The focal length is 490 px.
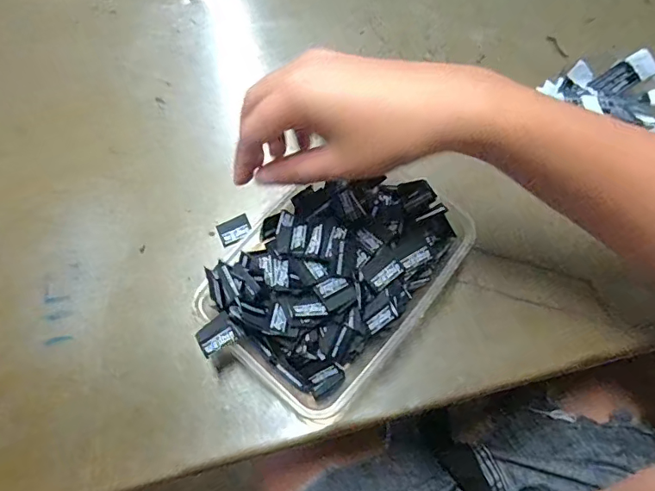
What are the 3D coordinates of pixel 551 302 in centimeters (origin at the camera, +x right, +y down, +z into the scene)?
(15.9, 4.1, 34.7)

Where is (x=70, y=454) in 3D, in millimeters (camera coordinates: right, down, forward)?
(-161, 131, 308)

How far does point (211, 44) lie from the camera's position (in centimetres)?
42.9

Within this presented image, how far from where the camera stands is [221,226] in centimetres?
36.9

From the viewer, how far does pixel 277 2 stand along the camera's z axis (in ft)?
1.46

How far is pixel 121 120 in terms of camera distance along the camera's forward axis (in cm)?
40.6

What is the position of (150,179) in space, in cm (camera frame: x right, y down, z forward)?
(-13.9, -5.2, 38.6)

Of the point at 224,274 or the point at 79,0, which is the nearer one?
the point at 224,274

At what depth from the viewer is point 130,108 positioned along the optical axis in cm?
40.8

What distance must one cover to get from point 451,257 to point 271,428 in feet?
0.54

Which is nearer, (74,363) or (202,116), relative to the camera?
(74,363)

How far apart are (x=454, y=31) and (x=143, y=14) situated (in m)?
0.28

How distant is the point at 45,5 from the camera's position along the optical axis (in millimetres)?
443

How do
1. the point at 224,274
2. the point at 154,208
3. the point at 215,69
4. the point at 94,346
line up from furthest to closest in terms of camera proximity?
the point at 215,69
the point at 154,208
the point at 94,346
the point at 224,274

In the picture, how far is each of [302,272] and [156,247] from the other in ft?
0.42

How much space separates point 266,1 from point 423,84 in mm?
274

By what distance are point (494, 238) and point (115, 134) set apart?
311mm

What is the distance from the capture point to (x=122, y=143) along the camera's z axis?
0.40 metres

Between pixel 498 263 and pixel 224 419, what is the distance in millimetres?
222

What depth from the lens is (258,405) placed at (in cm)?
32.5

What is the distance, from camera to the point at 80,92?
416 millimetres

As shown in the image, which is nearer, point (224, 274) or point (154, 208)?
point (224, 274)

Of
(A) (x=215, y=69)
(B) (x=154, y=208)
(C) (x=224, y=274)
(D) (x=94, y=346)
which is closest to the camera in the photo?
(C) (x=224, y=274)
